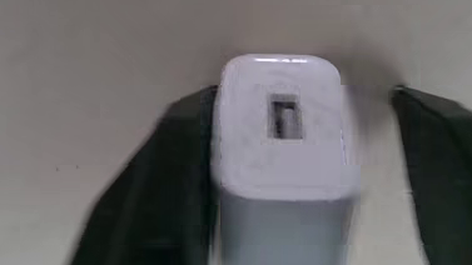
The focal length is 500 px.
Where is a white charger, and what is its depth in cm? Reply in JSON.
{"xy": [287, 178], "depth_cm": 7.8}
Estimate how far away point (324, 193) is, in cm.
7.7
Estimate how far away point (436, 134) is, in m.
0.085
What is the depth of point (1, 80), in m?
0.100
